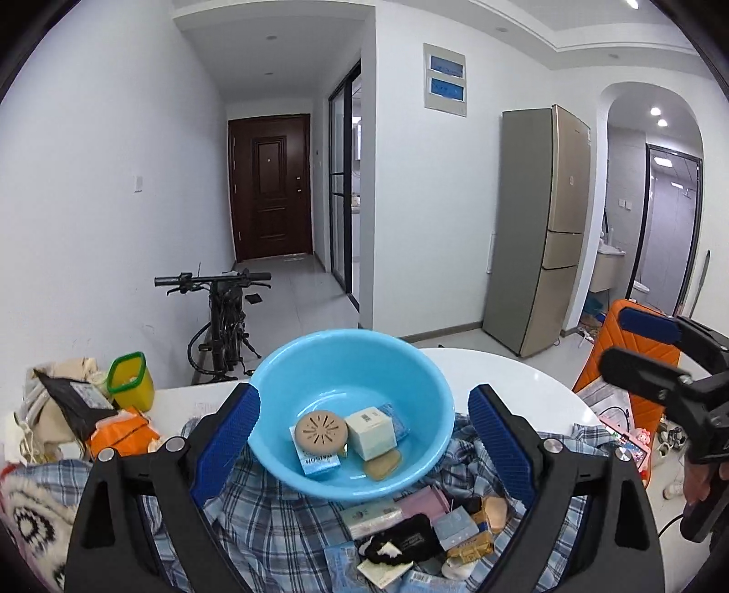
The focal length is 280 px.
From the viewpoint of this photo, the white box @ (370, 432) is 0.382 m away.
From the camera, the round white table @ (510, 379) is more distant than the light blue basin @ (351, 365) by 0.082 m.
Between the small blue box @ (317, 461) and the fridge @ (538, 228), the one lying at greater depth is the fridge.
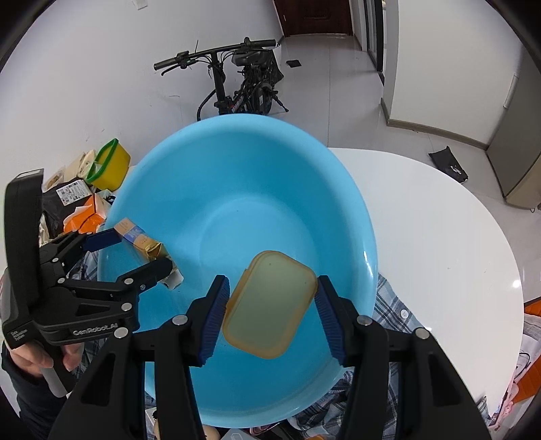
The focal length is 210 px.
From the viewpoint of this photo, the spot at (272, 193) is 0.253 m away.
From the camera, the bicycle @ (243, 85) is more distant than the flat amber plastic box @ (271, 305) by 0.902 m.
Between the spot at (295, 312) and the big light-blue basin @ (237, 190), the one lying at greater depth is the big light-blue basin @ (237, 190).
